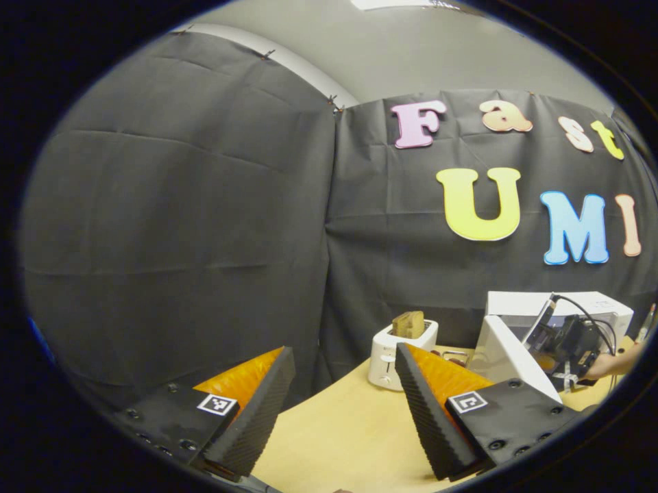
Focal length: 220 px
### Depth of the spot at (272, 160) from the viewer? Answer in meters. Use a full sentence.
In camera coordinates, the spot at (272, 160) has a depth of 0.753 meters.

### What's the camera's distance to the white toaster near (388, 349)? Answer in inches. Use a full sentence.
The camera is separated from the white toaster near (388, 349) by 17.4 inches.

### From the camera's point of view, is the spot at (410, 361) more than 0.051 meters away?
Yes.

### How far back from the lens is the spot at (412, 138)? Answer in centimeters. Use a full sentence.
The distance from the camera to the spot at (412, 138) is 87.5 centimeters.

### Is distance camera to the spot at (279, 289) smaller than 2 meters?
Yes.

